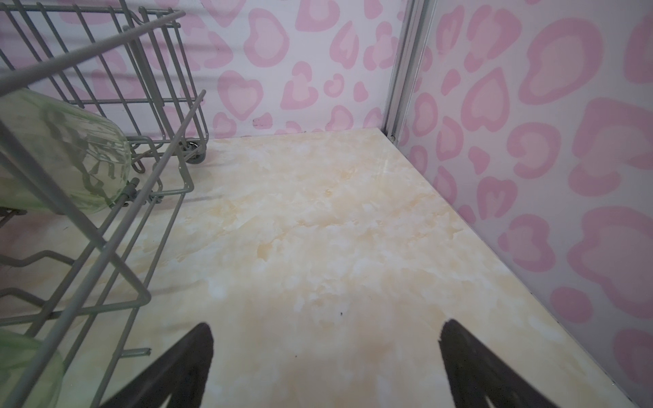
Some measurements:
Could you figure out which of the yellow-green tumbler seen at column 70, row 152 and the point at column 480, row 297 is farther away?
The point at column 480, row 297 sits farther back.

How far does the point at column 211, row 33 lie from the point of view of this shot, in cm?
Somewhere near 33.6 centimeters.

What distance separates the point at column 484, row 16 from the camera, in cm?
29.3 centimeters, roughly.

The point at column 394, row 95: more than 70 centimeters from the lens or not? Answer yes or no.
no

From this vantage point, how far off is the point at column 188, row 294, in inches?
I'd say 7.7 inches.

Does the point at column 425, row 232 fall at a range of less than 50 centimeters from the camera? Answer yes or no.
yes

